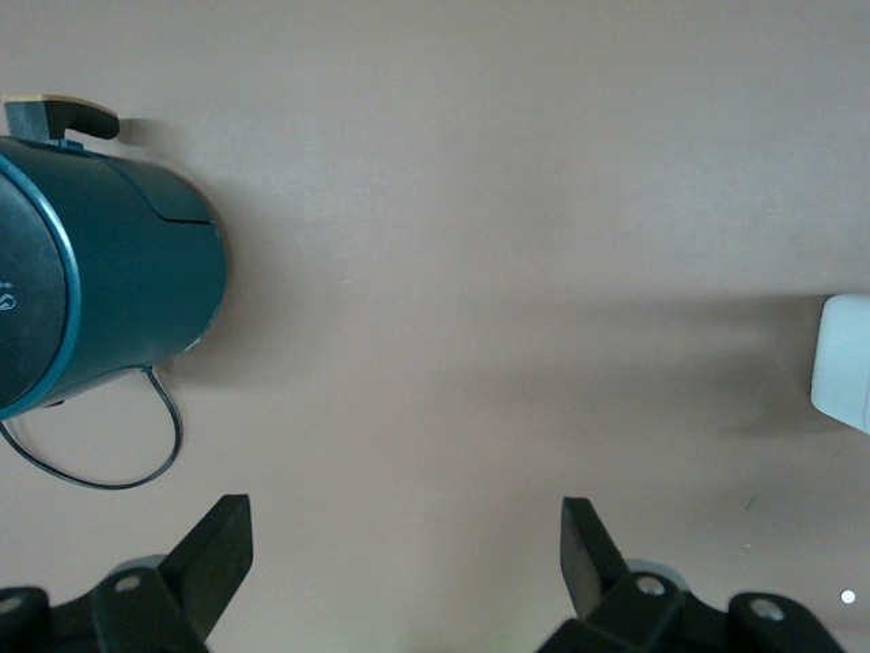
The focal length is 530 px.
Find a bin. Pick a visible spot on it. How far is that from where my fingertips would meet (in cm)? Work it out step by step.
Where the fingertips would meet: at (406, 531), depth ~ 16.4 cm
Bin: at (843, 361), depth ~ 56.6 cm
Ahead = object depth - fingertip depth = 56.6 - 16.4 = 40.2 cm
Right of the fingertips ~ 44.9 cm
Down from the fingertips ~ -3.1 cm
Distance = sqrt(ahead**2 + right**2 + down**2) = sqrt(40.2**2 + 44.9**2 + (-3.1)**2) = 60.3 cm
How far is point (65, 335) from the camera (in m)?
0.370
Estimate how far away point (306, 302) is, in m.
0.619
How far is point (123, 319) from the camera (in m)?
0.421
